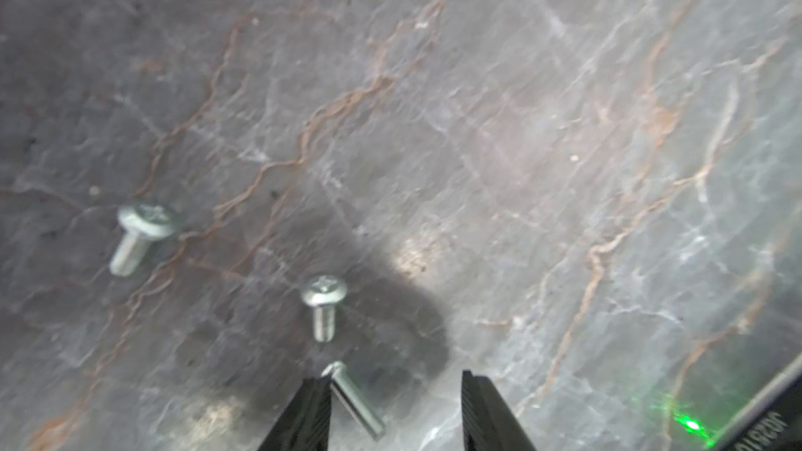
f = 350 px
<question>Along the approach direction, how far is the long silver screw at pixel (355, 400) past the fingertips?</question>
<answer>approx. 0.5 centimeters</answer>
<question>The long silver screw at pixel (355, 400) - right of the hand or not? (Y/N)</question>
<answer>N</answer>
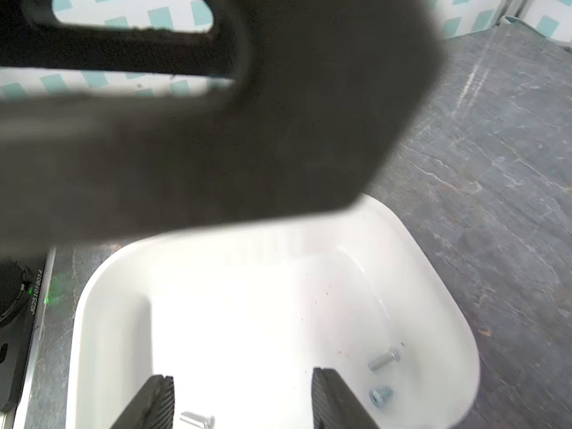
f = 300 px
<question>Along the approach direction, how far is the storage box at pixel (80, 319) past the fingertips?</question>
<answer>approx. 9.5 centimeters</answer>
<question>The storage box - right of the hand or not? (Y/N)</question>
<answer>N</answer>
